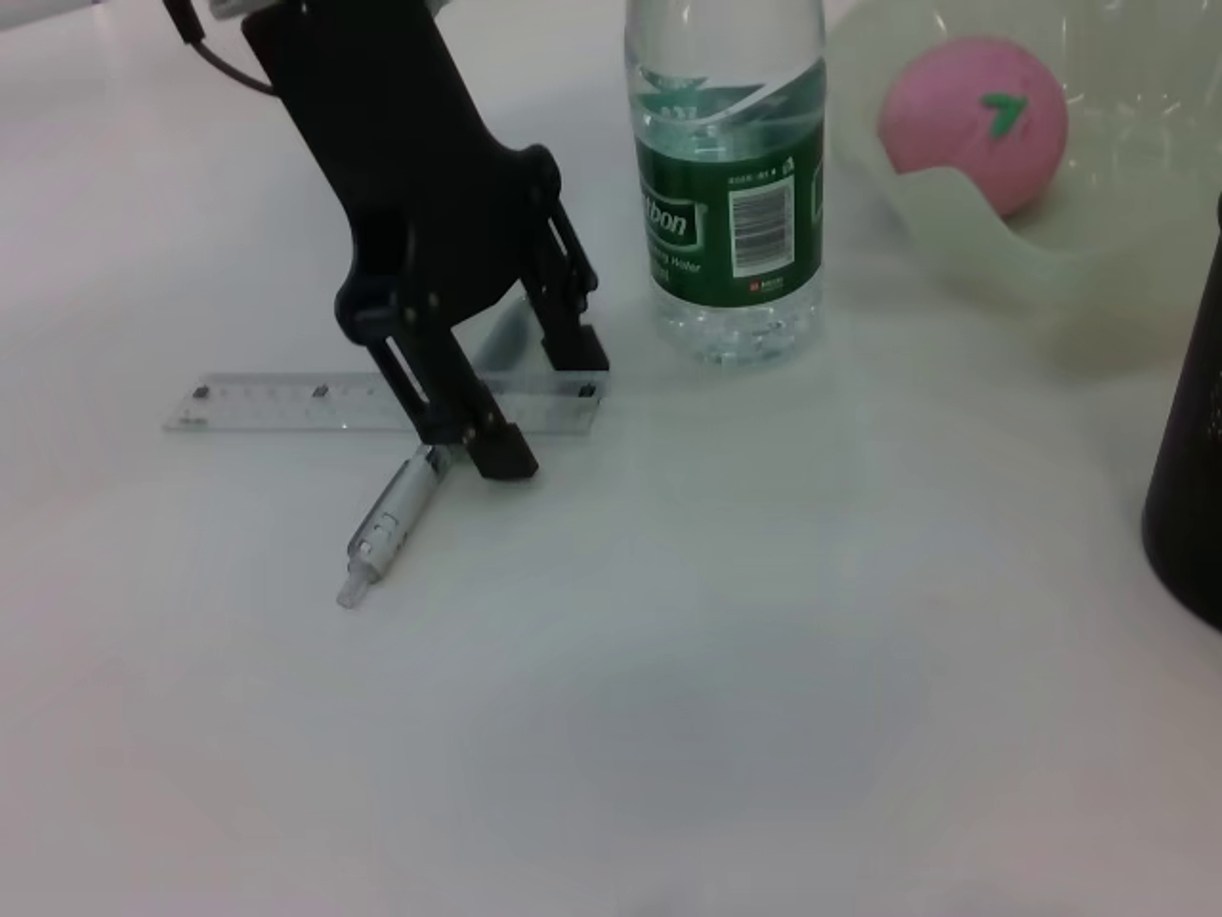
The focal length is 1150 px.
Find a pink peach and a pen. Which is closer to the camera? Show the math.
Pink peach: pixel (969, 121), depth ~ 40.9 cm
Pen: pixel (392, 516), depth ~ 35.7 cm
Depths: 35.7 < 40.9
Closer: pen
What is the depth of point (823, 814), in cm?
28.0
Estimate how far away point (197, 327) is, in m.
0.457
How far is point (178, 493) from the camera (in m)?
0.389
